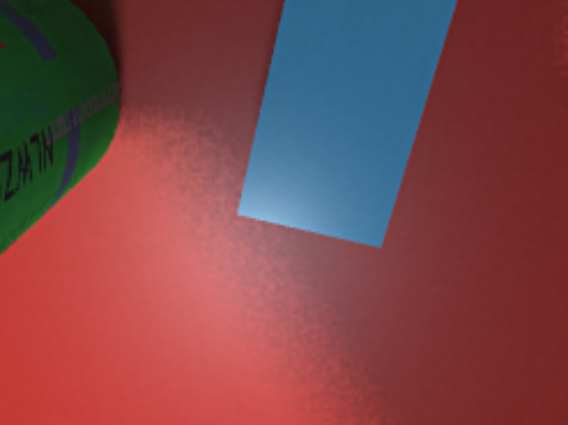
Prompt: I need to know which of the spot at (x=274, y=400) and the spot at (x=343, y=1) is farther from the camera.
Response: the spot at (x=274, y=400)

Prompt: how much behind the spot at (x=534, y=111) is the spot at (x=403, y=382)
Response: around 3.7 centimeters

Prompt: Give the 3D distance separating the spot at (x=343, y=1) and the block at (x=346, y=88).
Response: around 2.2 centimeters

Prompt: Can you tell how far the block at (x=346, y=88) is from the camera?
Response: around 18.6 centimeters

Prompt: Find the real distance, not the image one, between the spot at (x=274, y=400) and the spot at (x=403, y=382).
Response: around 5.1 centimeters

